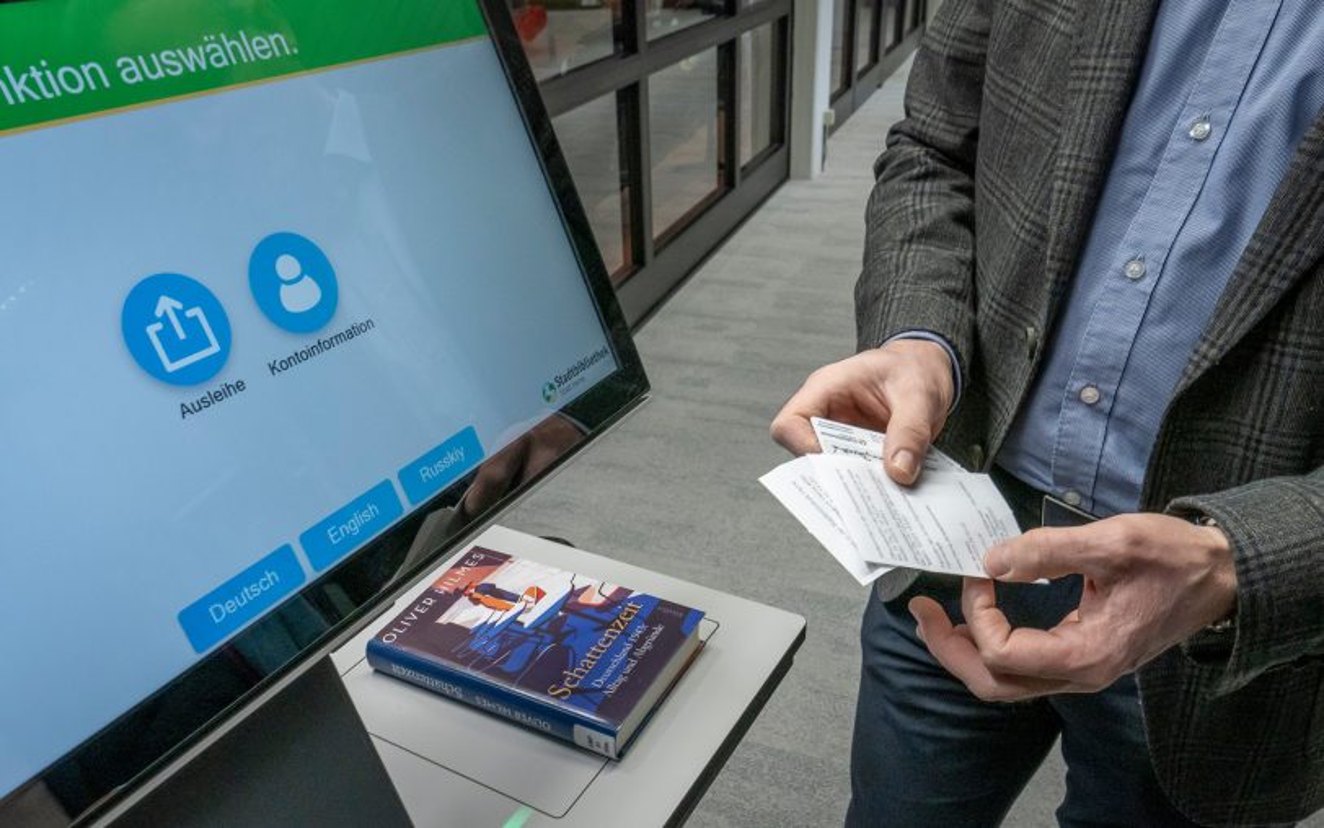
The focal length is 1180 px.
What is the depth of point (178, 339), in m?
0.49
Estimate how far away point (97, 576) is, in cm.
46.9
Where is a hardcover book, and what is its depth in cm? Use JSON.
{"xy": [540, 646], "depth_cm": 69.5}
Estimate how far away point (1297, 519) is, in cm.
63.5
